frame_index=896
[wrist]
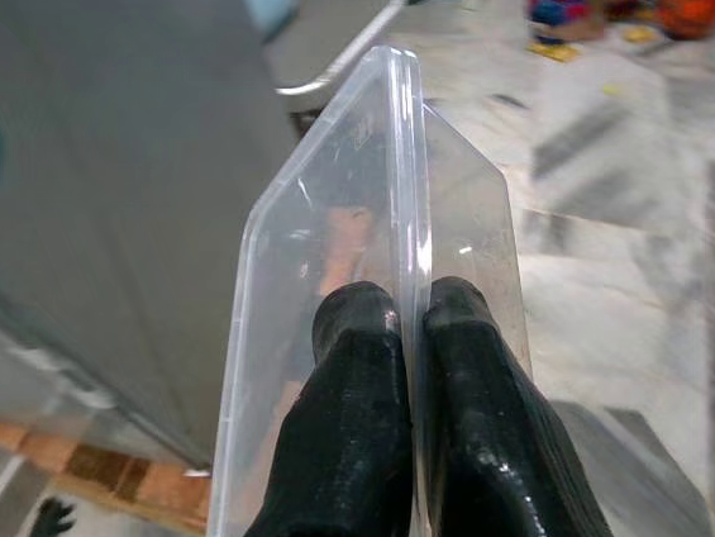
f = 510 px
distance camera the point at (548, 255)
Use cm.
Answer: 106.9
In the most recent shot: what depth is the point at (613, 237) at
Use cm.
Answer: 106.8
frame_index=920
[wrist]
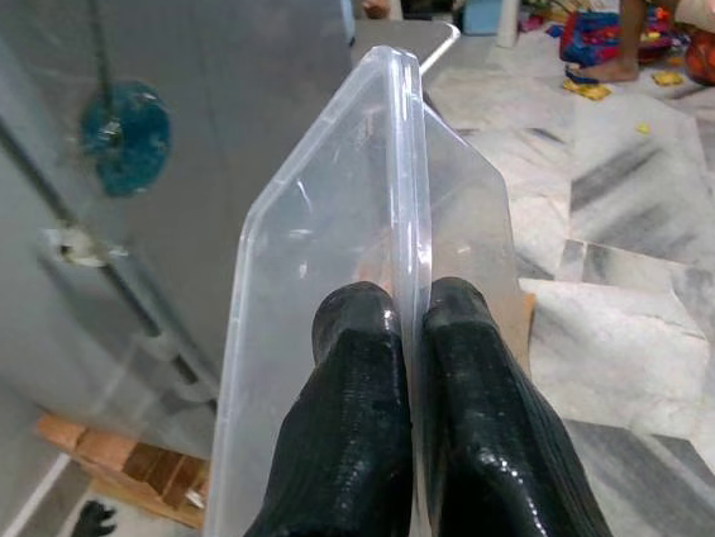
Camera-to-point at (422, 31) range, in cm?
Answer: 108.1
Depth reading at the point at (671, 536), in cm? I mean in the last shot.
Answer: 76.3
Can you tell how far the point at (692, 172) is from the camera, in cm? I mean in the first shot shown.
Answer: 114.4
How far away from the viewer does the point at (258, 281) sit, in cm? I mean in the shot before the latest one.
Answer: 16.1
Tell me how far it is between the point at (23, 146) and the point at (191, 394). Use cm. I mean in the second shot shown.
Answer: 30.5
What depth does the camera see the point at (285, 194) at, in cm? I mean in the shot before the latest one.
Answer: 15.8
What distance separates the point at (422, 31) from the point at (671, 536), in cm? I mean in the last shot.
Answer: 101.1
